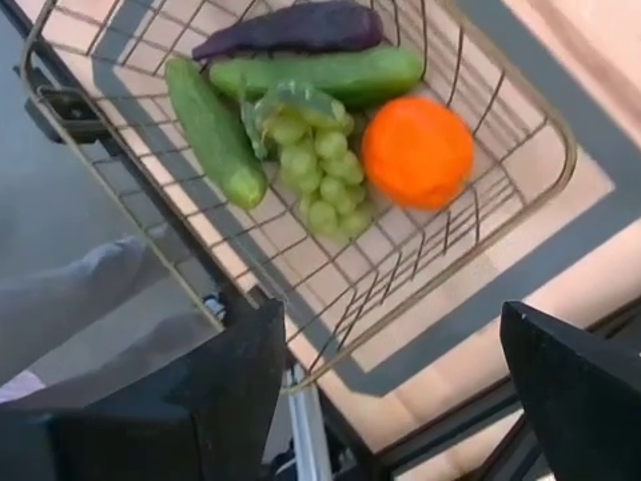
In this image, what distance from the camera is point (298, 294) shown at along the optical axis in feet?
1.285

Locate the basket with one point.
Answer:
[561,161]

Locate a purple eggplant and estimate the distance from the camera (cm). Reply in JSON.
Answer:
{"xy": [297, 28], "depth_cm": 31.3}

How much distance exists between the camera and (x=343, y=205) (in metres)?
0.302

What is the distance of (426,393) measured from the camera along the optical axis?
36.0 cm

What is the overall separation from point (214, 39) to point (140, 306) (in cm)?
136.6

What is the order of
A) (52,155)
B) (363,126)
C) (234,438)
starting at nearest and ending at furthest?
(234,438) → (363,126) → (52,155)

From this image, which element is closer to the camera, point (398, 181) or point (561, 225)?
point (398, 181)

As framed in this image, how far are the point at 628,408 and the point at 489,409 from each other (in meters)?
0.297

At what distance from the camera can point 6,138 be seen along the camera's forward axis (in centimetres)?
173.2

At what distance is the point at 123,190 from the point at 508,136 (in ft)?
1.167

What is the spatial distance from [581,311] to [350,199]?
0.616ft

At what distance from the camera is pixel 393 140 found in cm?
27.0

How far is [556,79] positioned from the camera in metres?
0.280

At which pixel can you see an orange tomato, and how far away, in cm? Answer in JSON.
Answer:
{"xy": [418, 150], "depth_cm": 26.3}

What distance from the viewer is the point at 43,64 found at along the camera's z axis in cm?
45.5

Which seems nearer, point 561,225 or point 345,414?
point 561,225

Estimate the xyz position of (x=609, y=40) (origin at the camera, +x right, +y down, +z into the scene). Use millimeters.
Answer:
(187, -130, 263)

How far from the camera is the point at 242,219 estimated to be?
40.1cm

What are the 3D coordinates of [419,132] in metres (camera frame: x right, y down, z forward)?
(0.062, -0.066, 0.263)
